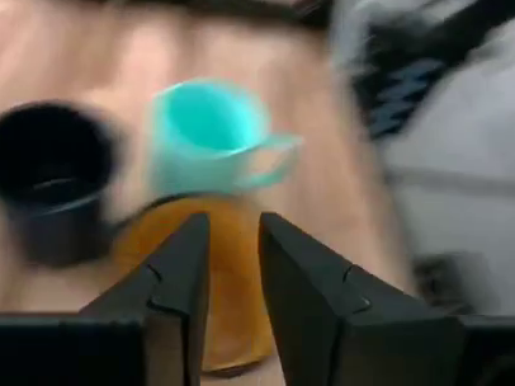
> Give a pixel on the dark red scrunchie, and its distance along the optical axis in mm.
no dark red scrunchie in this image
